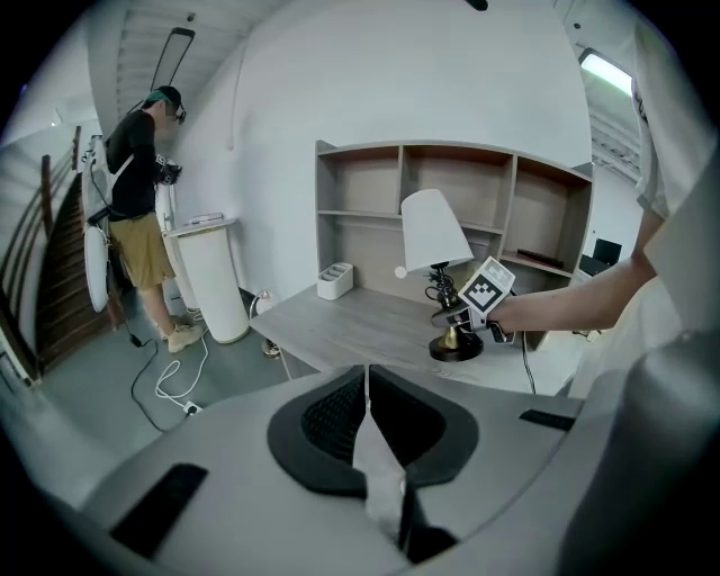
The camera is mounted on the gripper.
Input: Does the small white organiser located at (x=334, y=280) lie beyond 490 mm of the camera? (yes/no)
Output: Yes
Input: How much distance separates the camera from the grey wooden table located at (x=339, y=327)?
Output: 536 mm
Input: Could you estimate how far pixel (x=406, y=150) is from the camera?
Output: 422 mm
Input: Tell which is farther away: pixel (x=465, y=187) or pixel (x=259, y=306).
Output: Pixel (x=259, y=306)
Input: depth of pixel (x=251, y=160)
Output: 830 mm
Input: Estimate the distance from the camera to pixel (x=246, y=214).
Output: 1025 mm
Input: Depth check: which is nearer the camera, pixel (x=239, y=340) or pixel (x=484, y=163)?
Output: Pixel (x=484, y=163)
Input: Judging from the image, how far is pixel (x=251, y=160) from the small white organiser located at (x=334, y=280)?
Output: 1007 mm
